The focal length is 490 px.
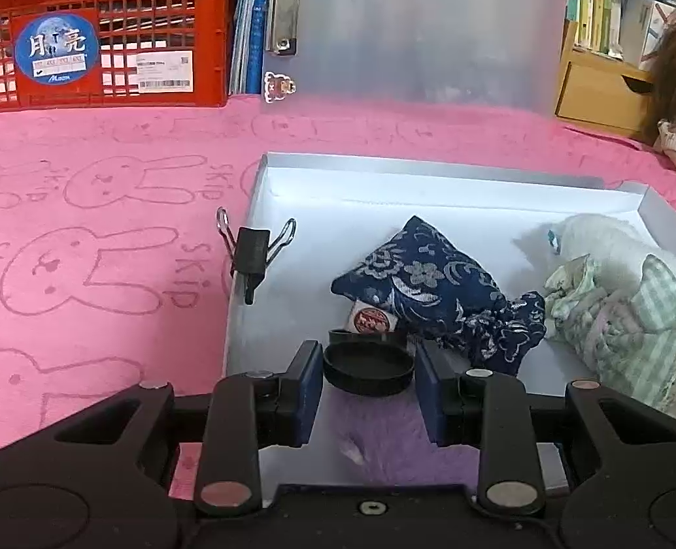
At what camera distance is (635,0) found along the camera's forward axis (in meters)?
0.469

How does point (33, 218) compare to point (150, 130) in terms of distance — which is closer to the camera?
point (33, 218)

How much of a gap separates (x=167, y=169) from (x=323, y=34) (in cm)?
21.0

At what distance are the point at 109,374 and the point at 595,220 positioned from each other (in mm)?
271

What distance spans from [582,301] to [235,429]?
183mm

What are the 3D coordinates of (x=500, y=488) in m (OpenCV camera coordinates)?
(0.023, 0.031, 0.062)

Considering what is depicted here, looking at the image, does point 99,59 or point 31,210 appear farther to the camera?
point 99,59

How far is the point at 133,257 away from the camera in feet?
0.870

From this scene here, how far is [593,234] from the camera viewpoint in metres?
0.244

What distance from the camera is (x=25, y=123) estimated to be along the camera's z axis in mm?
407

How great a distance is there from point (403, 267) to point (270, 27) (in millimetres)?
309

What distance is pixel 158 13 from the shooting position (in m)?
0.402

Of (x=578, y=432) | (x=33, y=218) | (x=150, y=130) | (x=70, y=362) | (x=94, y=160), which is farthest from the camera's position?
(x=150, y=130)

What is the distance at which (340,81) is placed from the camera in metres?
0.463

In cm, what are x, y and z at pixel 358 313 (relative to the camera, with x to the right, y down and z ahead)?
(0.9, 1.7, 21.0)

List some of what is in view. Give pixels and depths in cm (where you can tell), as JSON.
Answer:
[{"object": "white tray", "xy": [270, 177]}, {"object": "black cap", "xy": [369, 366], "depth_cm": 15.6}]

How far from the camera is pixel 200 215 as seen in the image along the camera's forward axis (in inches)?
12.01

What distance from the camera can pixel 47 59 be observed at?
0.415m
